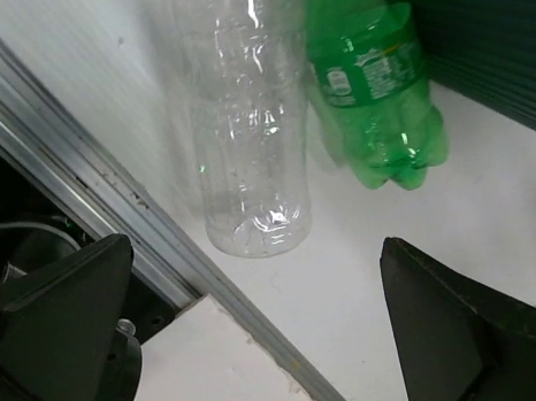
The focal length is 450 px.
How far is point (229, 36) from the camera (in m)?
0.210
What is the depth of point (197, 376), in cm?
34.9
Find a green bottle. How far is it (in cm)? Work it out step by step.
Pixel: (364, 49)
Edge pixels: (311, 64), (415, 34)
Size in pixels = √((415 − 311)² + (64 − 34)²) = 108 px
Actual size ≈ 5.5 cm
Depth = focal length × actual size / size in pixels = 450 × 5.5 / 108 = 22.9 cm
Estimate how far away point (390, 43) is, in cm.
22.2
